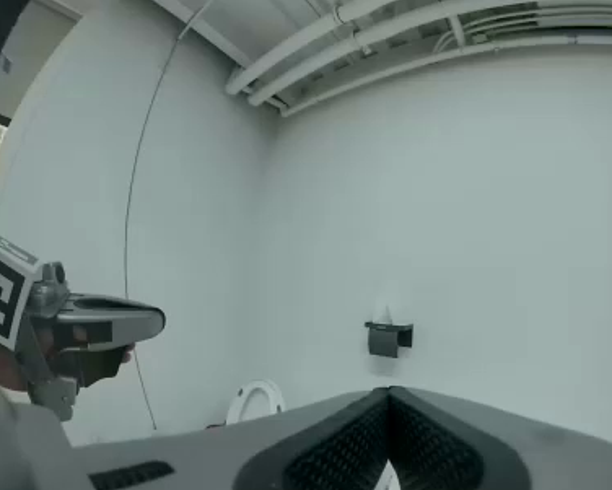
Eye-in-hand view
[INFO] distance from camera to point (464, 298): 82.5 centimeters
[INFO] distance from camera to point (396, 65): 136.6 centimeters
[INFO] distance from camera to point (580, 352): 44.9 centimeters
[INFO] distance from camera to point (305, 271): 150.7 centimeters
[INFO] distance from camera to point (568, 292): 53.6 centimeters
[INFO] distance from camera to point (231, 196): 193.6 centimeters
